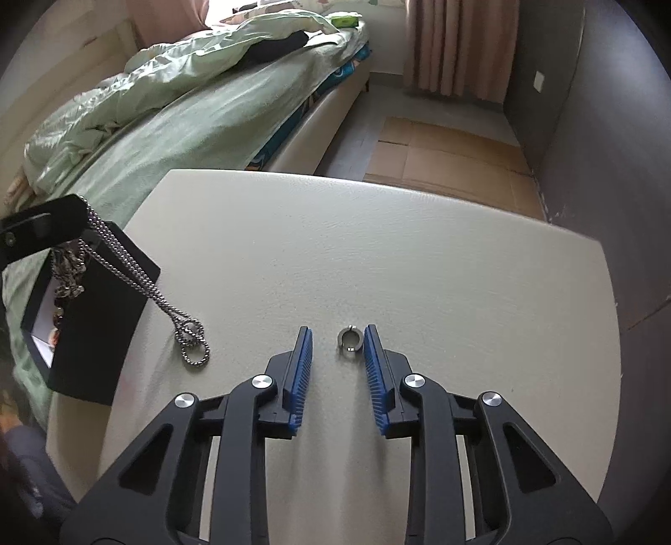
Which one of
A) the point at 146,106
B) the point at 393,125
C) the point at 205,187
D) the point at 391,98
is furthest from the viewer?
the point at 391,98

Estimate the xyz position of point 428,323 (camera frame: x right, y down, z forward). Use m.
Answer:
(0.049, 0.029, 0.128)

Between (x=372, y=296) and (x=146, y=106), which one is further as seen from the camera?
(x=146, y=106)

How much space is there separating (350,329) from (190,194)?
189mm

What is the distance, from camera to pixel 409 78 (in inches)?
43.55

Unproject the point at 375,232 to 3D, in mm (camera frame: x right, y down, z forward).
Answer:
(25, -23, 161)

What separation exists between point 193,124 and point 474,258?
405 millimetres

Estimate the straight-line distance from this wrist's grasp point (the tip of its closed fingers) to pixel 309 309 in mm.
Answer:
23

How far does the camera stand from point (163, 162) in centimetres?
25.4

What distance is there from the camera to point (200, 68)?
40.4cm

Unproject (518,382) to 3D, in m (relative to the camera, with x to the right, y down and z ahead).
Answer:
(0.098, 0.061, 0.102)

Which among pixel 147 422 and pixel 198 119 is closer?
pixel 147 422

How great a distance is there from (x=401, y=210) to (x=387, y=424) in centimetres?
13.9

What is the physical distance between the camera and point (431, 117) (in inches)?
41.31

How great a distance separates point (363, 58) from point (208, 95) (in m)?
0.918

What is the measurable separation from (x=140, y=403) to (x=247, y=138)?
400mm

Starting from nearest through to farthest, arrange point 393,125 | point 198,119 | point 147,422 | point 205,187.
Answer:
point 147,422 < point 205,187 < point 198,119 < point 393,125

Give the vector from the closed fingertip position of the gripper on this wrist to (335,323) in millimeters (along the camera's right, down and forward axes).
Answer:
(-1, -8, 5)

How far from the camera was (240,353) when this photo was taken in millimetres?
129

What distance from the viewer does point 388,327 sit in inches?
5.11

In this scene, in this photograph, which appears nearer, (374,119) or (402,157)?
(402,157)

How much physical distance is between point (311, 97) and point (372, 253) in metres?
0.652

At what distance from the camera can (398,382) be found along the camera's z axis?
77 mm

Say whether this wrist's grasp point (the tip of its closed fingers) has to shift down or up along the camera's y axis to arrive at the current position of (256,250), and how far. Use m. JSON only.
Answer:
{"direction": "up", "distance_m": 0.049}

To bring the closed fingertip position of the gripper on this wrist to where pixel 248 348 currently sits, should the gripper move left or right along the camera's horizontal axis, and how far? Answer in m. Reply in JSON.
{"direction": "left", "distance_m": 0.049}

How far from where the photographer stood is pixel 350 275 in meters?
0.147

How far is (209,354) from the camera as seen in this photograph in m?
0.130
